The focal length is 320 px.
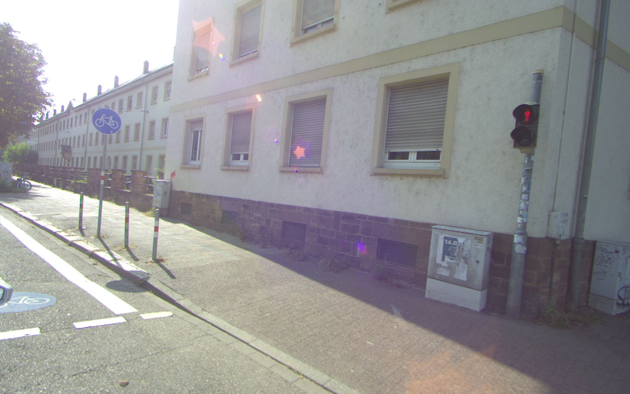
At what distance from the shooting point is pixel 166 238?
800 cm

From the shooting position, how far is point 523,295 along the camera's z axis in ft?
14.4

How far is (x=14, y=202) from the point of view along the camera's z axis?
1302cm

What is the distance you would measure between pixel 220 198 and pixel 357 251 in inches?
202

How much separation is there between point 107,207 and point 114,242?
831cm

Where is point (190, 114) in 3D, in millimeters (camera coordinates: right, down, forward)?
(-4416, -3063, 11327)

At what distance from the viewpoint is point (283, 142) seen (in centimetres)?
797

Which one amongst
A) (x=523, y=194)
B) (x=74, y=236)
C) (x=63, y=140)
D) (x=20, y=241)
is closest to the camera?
(x=523, y=194)

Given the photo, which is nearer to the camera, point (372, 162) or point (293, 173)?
point (372, 162)

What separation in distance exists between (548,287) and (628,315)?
173 cm

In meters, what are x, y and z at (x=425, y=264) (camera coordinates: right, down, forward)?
(1.83, 0.95, 5.42)

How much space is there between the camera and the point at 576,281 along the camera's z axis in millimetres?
4763

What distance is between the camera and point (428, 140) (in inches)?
224

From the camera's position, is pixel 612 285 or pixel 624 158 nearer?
pixel 612 285

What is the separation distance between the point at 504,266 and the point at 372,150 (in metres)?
2.97

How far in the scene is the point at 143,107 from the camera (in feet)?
99.8

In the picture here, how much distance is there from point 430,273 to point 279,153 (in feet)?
15.3

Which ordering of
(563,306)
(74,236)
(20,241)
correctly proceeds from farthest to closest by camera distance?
(74,236), (20,241), (563,306)

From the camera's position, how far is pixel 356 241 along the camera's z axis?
6345 mm

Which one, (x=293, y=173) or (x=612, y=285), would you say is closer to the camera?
(x=612, y=285)

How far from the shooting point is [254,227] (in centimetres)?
851

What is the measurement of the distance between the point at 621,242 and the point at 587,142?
1711 mm

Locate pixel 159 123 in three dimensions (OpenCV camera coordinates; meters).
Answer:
(-13.46, -6.75, 27.76)
